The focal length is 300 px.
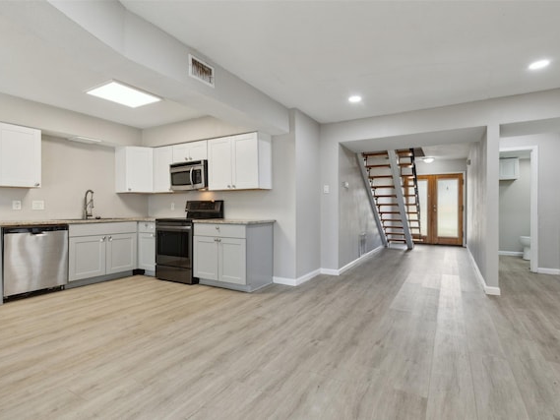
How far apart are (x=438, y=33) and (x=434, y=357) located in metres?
2.54

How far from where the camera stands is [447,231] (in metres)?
8.23

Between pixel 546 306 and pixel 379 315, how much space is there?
191 centimetres

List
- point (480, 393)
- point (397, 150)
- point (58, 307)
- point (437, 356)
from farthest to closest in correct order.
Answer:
point (397, 150) > point (58, 307) > point (437, 356) > point (480, 393)

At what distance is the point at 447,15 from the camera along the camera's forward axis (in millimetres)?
2163

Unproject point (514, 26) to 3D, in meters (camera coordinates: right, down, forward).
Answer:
(1.84, -1.44, 2.26)

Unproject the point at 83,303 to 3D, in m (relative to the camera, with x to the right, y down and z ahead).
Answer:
(-2.19, 1.04, 3.45)

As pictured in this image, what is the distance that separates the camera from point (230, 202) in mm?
4724

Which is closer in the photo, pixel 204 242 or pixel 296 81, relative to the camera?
pixel 296 81

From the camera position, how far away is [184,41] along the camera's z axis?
8.49ft

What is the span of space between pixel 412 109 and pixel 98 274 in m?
4.96

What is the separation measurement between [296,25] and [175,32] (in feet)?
3.23

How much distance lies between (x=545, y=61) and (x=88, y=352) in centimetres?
472

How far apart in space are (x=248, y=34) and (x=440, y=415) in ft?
9.63

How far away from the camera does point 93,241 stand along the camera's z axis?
4.27 meters

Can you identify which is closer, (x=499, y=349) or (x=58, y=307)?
(x=499, y=349)

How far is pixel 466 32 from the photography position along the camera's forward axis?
2.36 m

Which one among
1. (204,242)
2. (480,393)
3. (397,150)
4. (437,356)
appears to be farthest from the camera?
(397,150)

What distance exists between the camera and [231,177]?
434 cm

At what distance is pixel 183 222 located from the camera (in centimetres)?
428

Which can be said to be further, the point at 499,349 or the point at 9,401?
the point at 499,349

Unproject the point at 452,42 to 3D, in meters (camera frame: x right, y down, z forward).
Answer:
(1.48, -1.43, 2.49)

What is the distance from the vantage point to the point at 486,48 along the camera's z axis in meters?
2.56
